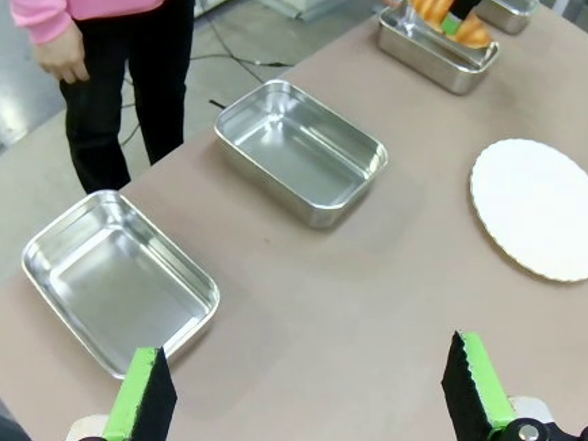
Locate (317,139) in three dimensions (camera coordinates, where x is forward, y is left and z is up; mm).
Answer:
(616, -30, 103)

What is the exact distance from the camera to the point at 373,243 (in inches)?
21.79

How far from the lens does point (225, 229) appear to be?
1.773 feet

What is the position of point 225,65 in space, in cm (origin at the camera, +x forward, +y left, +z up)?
(201.5, 28.8, 66.0)

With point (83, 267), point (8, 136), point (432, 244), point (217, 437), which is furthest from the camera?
point (8, 136)

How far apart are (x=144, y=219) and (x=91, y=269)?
0.089 meters

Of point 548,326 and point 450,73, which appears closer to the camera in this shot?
point 548,326

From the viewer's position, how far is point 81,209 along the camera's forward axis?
0.476 m

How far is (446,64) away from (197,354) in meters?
0.527

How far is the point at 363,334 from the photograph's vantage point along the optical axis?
0.492 m

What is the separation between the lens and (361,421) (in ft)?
1.449

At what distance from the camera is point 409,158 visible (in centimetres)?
63.1

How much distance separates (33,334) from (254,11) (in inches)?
84.48

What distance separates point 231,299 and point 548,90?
652 millimetres

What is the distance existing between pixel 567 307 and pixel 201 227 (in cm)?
44.9

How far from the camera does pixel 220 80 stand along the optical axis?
1.967m

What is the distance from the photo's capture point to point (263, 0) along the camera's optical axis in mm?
2278

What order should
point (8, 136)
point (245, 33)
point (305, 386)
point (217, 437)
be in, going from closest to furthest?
1. point (217, 437)
2. point (305, 386)
3. point (8, 136)
4. point (245, 33)

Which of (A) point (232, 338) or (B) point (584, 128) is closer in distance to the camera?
(A) point (232, 338)

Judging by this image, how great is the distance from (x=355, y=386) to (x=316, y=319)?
0.079 m

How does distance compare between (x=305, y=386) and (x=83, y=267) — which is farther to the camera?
(x=83, y=267)

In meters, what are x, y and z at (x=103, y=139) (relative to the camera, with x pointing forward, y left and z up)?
(1.179, 0.484, 0.209)

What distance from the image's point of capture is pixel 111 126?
3.799ft
